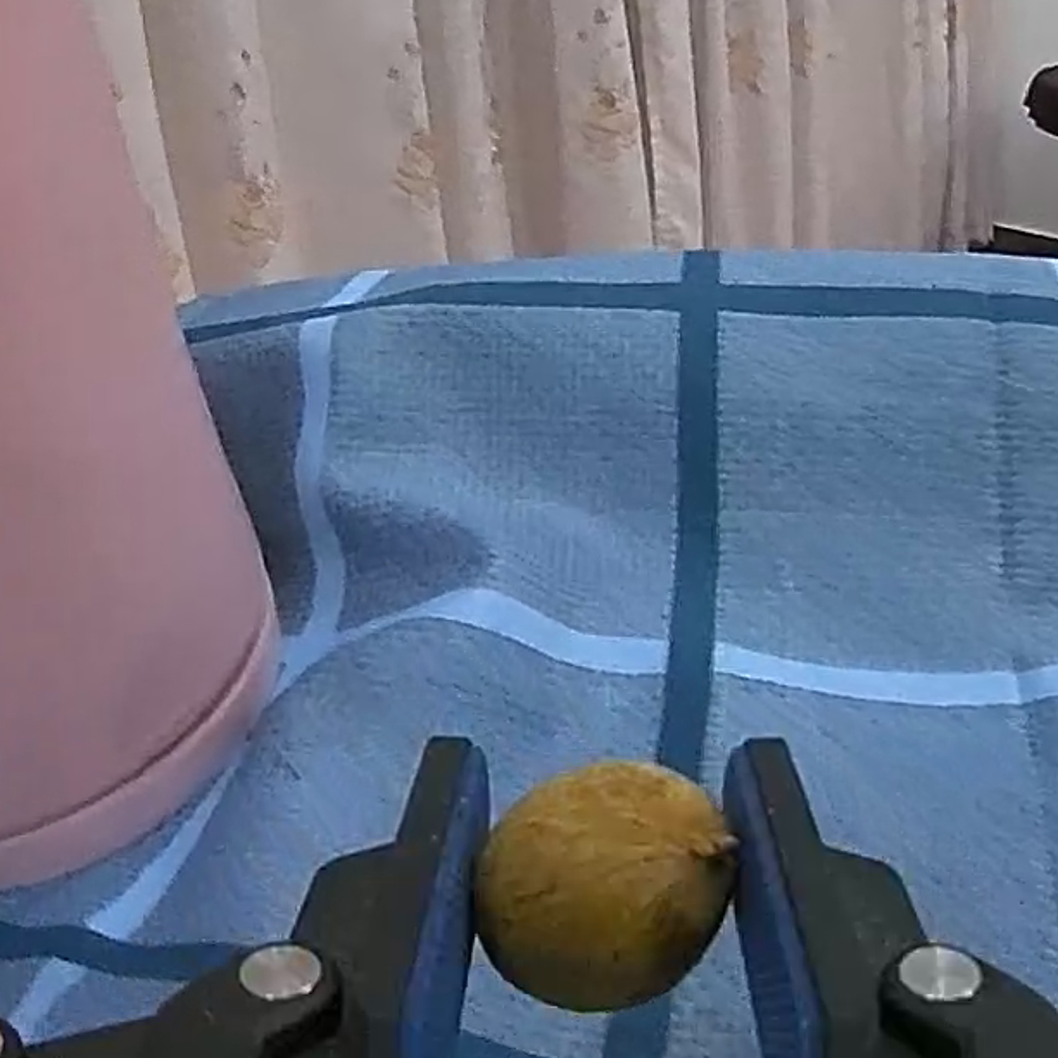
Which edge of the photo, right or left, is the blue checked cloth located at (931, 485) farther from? left
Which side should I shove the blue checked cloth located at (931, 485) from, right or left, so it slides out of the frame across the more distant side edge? right
